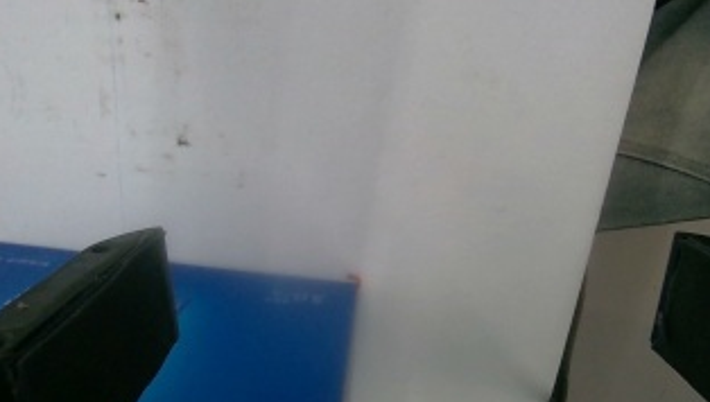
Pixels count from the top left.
the box near (236, 387)-the point at (191, 59) closer to camera: the box near (236, 387)
the point at (238, 195) camera depth: 31 cm
the point at (598, 385) camera distance: 106 cm
